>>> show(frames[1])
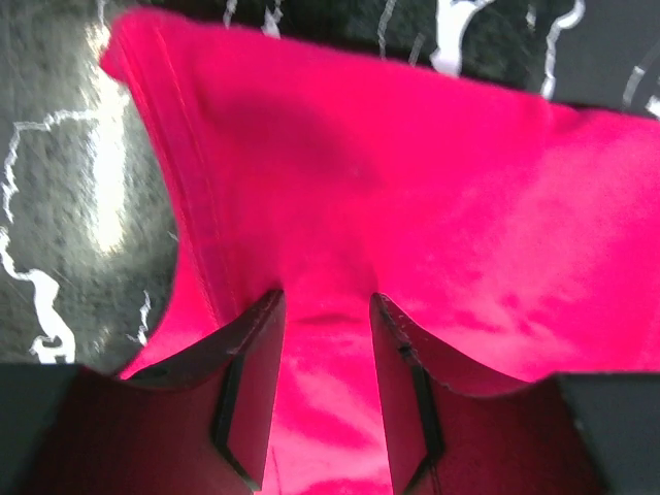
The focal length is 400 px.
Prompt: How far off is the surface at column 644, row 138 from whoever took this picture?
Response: 5.6 in.

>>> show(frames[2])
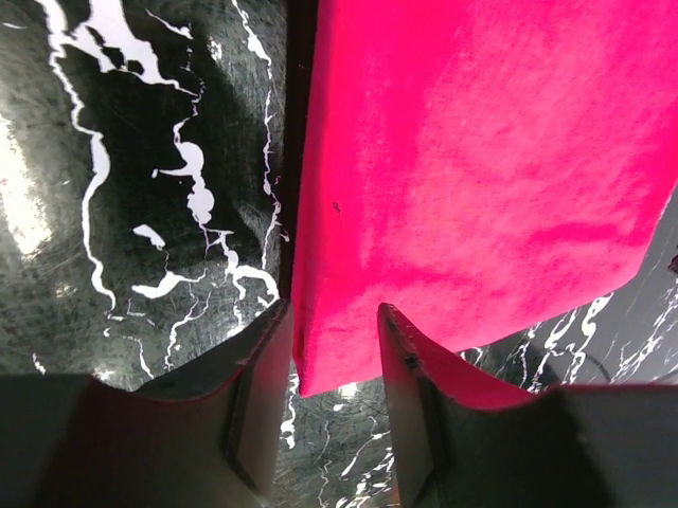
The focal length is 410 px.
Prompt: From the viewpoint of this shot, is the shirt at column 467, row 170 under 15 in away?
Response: Yes.

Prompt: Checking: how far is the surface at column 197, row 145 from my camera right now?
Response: 5.0 in.

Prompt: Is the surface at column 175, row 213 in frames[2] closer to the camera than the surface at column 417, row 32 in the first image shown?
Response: No.

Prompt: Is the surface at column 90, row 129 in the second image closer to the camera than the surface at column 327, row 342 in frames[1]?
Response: Yes.

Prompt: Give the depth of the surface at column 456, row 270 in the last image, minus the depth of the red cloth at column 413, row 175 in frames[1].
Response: 2.1 in.

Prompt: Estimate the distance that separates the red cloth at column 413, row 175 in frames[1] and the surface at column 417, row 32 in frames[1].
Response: 1.6 in.

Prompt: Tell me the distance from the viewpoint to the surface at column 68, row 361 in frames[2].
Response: 5.8 in.

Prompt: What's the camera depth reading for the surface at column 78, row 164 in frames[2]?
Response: 4.6 in.

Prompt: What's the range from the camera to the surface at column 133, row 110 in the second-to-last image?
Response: 4.3 in.

